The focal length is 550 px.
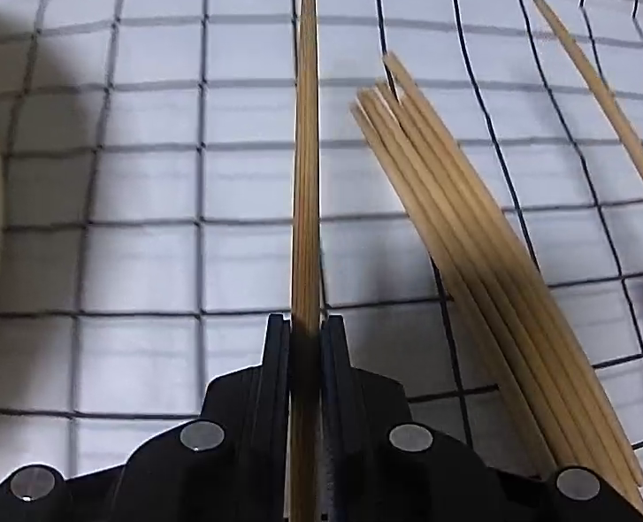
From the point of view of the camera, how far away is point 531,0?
28.8cm

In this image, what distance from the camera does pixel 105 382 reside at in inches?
7.22

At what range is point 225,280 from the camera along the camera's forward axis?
0.207 m

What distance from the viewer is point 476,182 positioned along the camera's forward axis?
0.773ft

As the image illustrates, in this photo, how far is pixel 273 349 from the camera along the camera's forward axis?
110 millimetres

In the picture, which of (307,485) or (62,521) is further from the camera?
(307,485)

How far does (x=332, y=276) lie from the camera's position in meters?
0.214

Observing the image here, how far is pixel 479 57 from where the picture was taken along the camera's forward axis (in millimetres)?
278

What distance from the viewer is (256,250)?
0.215 metres

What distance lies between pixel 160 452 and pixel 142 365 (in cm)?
11.9

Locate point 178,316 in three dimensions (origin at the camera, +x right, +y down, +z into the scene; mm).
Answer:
(-53, 21, 199)

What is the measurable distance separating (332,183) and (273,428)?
0.160 meters

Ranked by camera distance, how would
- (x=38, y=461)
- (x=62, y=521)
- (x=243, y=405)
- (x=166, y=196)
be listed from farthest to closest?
(x=166, y=196) > (x=38, y=461) > (x=243, y=405) > (x=62, y=521)

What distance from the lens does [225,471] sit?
78 mm

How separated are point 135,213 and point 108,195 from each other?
0.016m

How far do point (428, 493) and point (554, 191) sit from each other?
0.686 feet

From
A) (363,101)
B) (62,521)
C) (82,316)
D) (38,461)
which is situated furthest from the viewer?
(363,101)

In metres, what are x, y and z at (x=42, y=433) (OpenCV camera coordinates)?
(-0.099, 0.065, 0.171)

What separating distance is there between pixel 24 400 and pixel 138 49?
0.578 ft

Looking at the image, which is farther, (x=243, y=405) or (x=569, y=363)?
(x=569, y=363)

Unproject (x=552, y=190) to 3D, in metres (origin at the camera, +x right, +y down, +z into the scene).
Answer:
(0.112, -0.032, 0.245)

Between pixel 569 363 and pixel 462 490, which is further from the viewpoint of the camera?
pixel 569 363
